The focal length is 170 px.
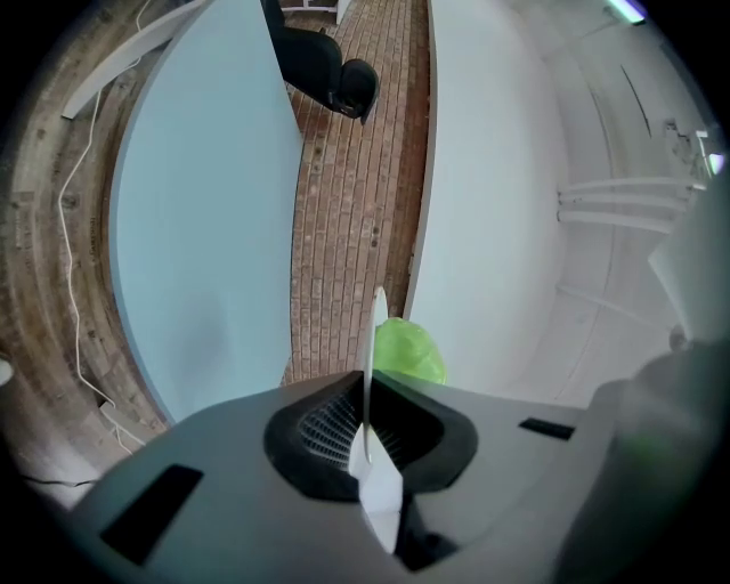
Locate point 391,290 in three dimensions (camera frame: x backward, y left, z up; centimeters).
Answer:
(-98.0, -15.5, -0.8)

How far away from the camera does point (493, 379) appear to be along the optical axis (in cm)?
124.4

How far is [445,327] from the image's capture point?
3.163 feet

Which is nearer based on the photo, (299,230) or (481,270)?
(299,230)

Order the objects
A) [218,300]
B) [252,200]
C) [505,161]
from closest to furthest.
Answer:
1. [218,300]
2. [252,200]
3. [505,161]

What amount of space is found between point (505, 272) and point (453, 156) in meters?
0.77

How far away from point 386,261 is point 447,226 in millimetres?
373

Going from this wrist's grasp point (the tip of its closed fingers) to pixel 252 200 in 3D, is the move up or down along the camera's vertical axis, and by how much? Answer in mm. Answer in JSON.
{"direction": "up", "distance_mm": 292}

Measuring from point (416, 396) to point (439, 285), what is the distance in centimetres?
89.4

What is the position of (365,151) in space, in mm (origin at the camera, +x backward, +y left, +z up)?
(-750, -4, 715)

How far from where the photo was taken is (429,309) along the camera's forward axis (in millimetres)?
908

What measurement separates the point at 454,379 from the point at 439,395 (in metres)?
1.40

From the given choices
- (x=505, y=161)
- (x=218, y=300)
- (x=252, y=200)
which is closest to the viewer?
(x=218, y=300)

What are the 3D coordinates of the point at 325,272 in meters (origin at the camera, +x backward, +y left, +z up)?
(-0.889, 0.207, 0.089)

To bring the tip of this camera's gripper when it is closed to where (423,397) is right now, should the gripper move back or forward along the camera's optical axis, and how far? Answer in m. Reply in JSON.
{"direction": "back", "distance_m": 0.042}

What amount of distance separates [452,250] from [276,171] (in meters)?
0.86

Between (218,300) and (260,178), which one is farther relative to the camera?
(260,178)

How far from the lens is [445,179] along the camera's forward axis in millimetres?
727

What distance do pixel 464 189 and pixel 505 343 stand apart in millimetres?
1201

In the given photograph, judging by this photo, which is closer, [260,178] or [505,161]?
[260,178]

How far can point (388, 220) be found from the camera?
2.857 ft

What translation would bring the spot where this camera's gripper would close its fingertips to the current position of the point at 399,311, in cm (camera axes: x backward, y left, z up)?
(-91.7, -20.4, -8.7)

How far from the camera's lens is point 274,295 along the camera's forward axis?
2.132ft

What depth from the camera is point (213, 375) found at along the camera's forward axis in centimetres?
26.2

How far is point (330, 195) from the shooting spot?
0.79m

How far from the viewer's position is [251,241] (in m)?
0.42

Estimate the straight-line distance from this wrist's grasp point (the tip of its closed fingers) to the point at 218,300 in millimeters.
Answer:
363
